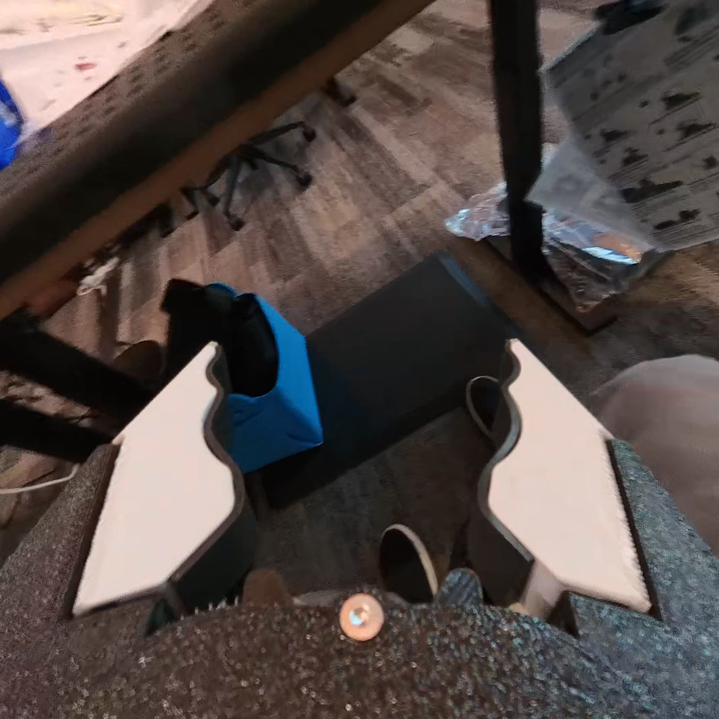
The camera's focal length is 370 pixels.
Question: Find the distance between the black mat at 396,366 and the camera. Measure in metres.
Answer: Roughly 1.053 metres from the viewpoint.

Question: Camera-to-surface at 157,152 range in metres?
Answer: Roughly 0.247 metres.

Question: How far away does the crinkled plastic bag at 565,240 sit from the point where this was shot in metres?
Answer: It's about 0.907 metres away.

Question: Give me the range from the camera to the surface at 412,430. Measure in metres.
Answer: 0.937 metres.

Question: what's the real distance the crinkled plastic bag at 565,240 to the blue fabric bin at 278,395
Measure in metres.
Answer: About 0.776 metres, straight-line.

Question: Along the viewing direction, how far away is the surface at 469,600 in metres?
Answer: It's about 0.054 metres away.

